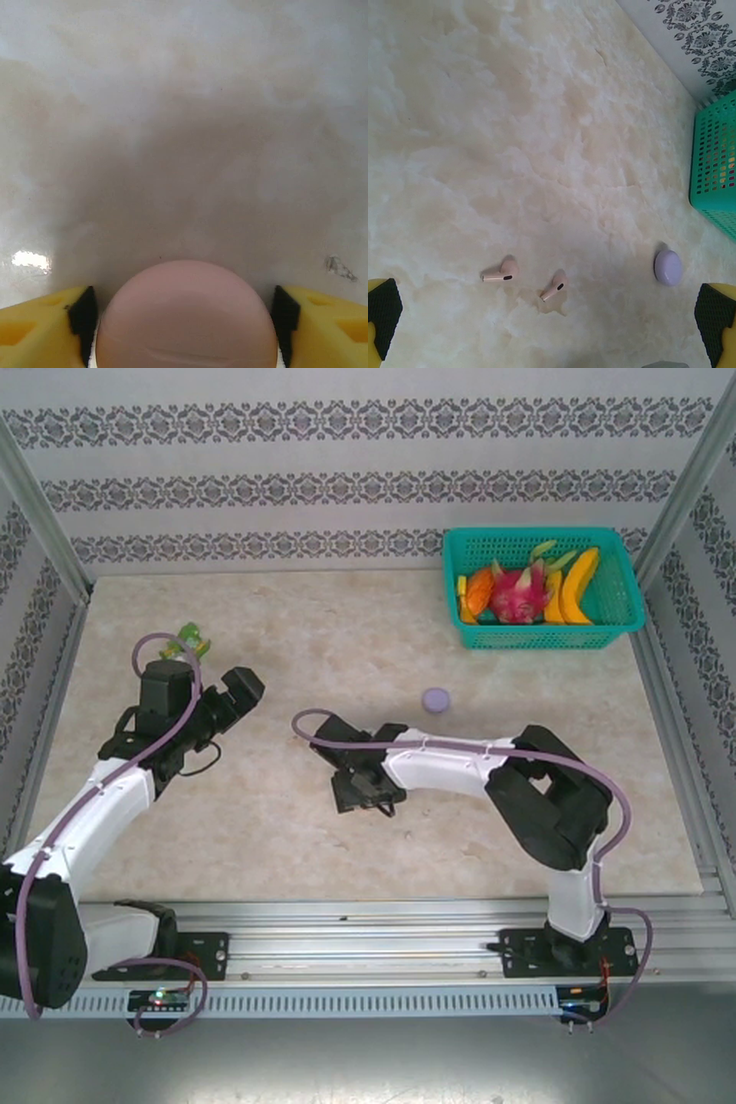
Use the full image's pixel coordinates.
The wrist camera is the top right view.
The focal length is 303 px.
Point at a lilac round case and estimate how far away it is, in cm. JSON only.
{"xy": [668, 266], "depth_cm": 40.1}
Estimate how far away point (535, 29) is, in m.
0.326
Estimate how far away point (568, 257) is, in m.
0.311
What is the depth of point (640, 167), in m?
0.424
